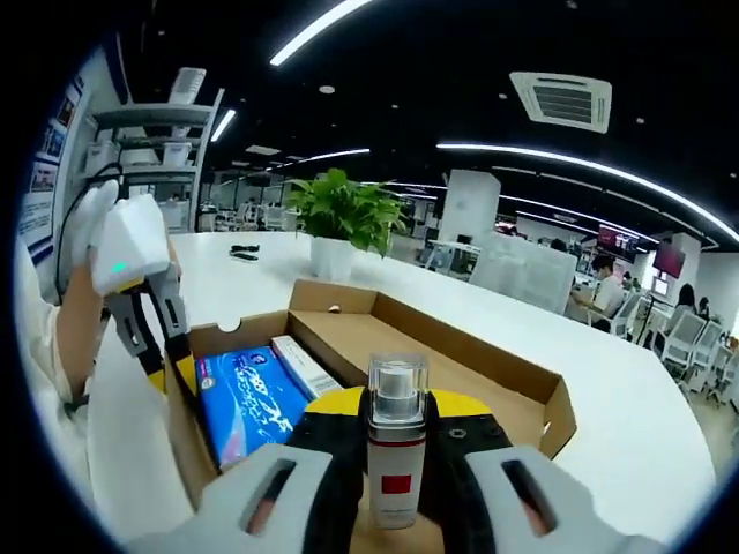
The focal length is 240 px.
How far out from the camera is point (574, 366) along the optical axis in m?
0.400

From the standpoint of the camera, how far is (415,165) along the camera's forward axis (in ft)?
15.178

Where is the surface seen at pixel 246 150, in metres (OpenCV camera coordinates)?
(-3.087, -2.842, 4.061)

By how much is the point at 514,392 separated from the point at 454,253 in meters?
4.241

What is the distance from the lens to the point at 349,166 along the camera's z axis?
464.8cm

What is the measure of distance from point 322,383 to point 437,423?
0.476ft

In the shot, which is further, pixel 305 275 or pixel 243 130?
pixel 243 130

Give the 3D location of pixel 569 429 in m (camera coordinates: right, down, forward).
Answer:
(0.116, 0.095, 0.101)

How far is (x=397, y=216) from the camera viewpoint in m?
0.712

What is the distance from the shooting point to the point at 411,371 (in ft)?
0.332

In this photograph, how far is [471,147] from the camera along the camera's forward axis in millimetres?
3299

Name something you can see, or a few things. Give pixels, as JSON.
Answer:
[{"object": "small clear spray bottle", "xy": [397, 456]}]

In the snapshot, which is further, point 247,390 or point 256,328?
point 256,328

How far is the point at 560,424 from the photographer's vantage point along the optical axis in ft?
0.408

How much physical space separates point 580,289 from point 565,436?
2887 mm

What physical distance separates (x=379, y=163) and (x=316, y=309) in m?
4.995

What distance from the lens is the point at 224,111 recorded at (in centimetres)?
258.0
